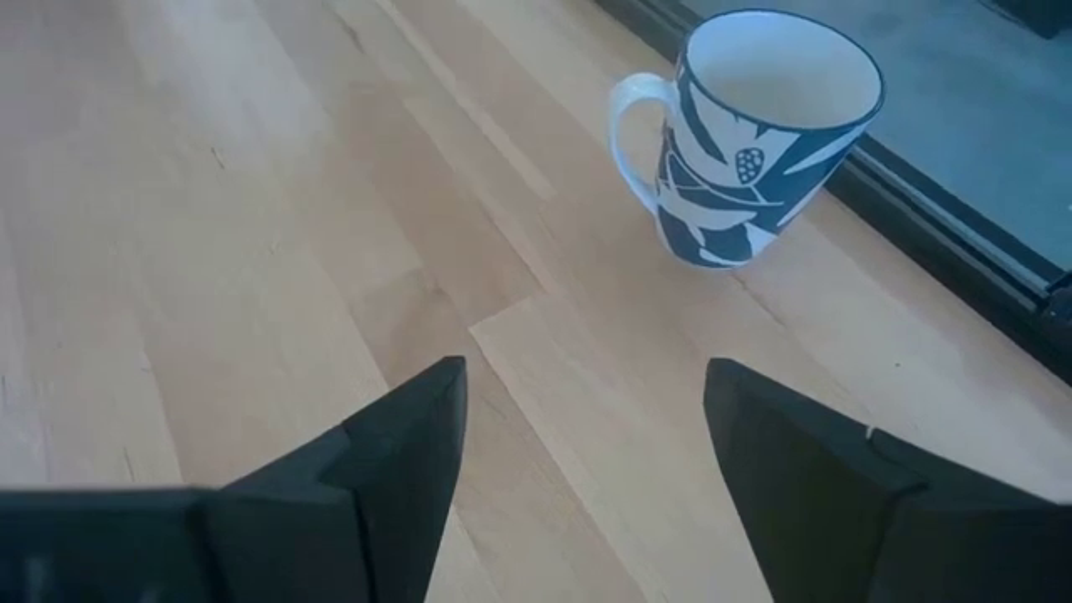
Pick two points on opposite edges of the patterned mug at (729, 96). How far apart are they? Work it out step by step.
Actual span ~ 9.3 cm
Opposite edges: (686, 37), (806, 203)
Span in the image = sqrt((806 - 686)**2 + (203 - 37)**2) = 205 px
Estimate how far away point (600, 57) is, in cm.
41.6
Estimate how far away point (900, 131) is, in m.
1.779
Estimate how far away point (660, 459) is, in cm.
24.6
